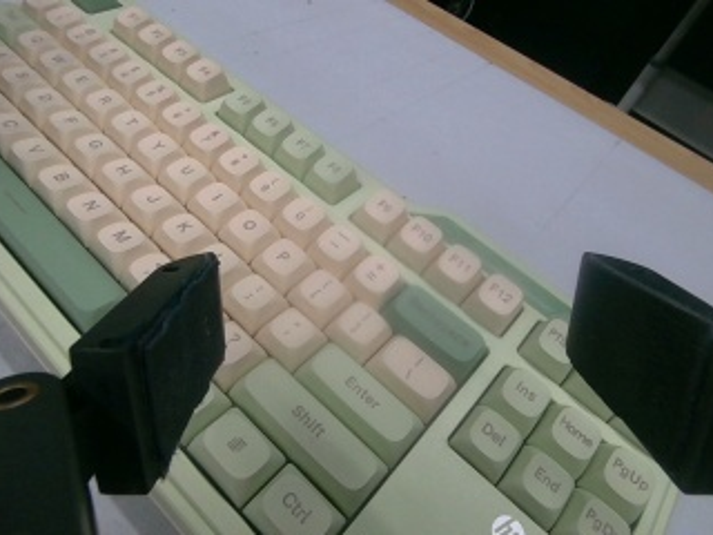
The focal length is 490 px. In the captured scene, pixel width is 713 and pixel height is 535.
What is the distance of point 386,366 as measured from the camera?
15.8 centimetres

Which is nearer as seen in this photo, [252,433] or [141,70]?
[252,433]

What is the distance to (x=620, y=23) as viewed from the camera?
140.0cm

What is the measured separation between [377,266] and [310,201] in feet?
0.127

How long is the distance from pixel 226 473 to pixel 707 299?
0.270 m

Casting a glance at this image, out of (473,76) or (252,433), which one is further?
(473,76)

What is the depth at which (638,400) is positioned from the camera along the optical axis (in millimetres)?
82

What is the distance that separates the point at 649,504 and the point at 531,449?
41 mm

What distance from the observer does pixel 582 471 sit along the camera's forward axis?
150 millimetres

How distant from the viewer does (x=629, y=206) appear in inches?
12.19

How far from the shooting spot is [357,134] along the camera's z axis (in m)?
0.291

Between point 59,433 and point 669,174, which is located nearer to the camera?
point 59,433

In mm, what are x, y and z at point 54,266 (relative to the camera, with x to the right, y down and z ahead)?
(-99, 0, 157)

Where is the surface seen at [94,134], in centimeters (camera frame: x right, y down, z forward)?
(-10.7, -5.4, 19.7)

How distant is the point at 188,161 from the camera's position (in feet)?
0.646

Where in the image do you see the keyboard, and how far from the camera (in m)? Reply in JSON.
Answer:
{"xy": [221, 224], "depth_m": 0.185}

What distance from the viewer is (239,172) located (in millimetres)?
196

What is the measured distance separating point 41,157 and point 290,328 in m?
0.119
